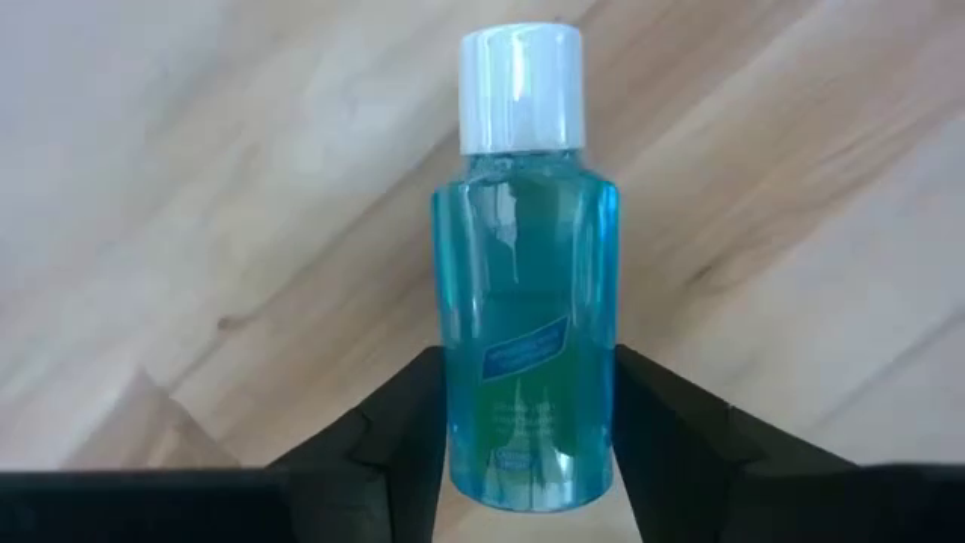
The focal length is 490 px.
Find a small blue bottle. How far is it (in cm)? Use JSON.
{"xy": [523, 216], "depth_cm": 8.4}
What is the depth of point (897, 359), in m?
0.129
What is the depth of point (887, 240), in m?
0.124
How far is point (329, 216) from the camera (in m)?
0.116
